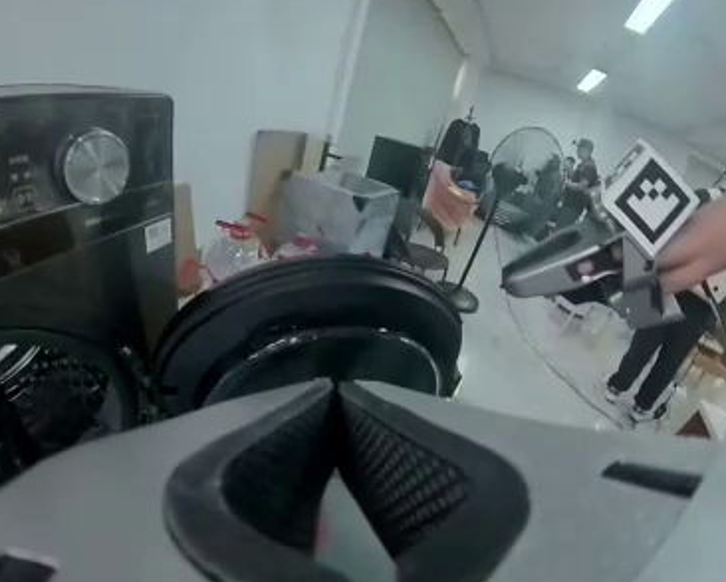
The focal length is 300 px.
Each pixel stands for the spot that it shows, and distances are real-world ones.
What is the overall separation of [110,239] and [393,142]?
7.354 ft

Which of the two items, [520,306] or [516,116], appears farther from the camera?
[516,116]

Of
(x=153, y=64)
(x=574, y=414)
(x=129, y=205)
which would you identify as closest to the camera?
(x=129, y=205)

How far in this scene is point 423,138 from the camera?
4.05 m

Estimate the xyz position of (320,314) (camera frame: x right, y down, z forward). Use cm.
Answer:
(-4.9, 2.8, 34.8)

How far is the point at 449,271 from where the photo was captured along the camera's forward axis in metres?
3.06

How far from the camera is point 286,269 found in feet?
1.07

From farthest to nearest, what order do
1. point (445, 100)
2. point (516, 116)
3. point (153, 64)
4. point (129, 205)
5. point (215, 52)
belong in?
point (516, 116), point (445, 100), point (215, 52), point (153, 64), point (129, 205)

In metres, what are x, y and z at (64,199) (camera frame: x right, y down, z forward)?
(-0.245, -0.065, 0.171)

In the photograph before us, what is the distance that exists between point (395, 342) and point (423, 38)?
11.841 feet

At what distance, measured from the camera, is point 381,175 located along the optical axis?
2261 millimetres

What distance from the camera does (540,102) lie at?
448.6 centimetres

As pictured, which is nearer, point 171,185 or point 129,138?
point 129,138

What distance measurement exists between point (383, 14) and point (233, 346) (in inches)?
106.29

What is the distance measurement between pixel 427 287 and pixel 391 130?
307.3 centimetres

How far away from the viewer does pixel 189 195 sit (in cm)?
106.0

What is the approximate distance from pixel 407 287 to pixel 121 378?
1.328ft

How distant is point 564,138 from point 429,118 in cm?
282.9

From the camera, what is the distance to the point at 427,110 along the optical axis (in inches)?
143.58

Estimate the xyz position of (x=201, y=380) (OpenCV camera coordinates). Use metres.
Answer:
(-0.196, 0.116, 0.341)

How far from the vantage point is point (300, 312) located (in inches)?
13.28

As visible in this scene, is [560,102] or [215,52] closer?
[215,52]

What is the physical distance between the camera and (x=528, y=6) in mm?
2337
